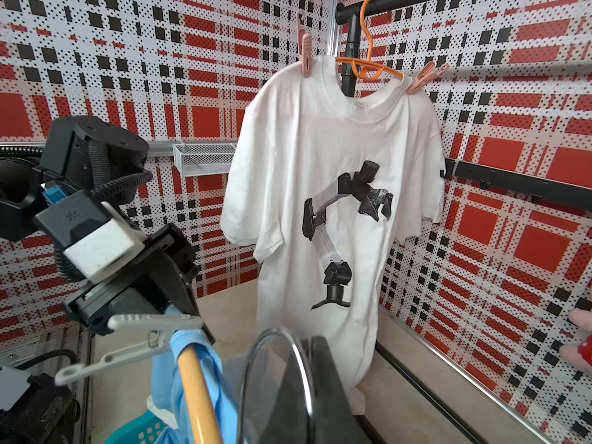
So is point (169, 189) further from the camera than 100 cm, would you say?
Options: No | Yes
No
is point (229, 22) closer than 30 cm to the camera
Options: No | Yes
No
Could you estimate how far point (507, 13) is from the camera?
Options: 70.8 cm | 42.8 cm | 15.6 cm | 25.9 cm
42.8 cm
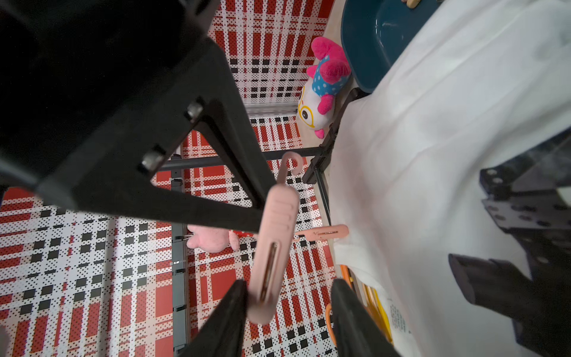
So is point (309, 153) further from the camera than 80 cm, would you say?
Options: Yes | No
No
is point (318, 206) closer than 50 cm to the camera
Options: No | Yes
No
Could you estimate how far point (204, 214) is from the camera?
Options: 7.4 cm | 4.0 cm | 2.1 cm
7.4 cm
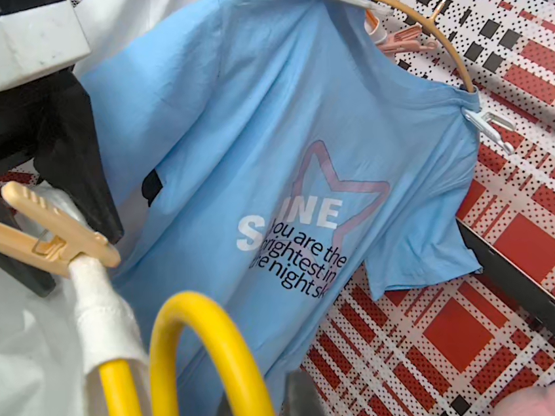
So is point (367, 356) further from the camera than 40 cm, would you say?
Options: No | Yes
Yes
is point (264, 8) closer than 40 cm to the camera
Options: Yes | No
Yes
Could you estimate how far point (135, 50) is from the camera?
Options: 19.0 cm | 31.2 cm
31.2 cm
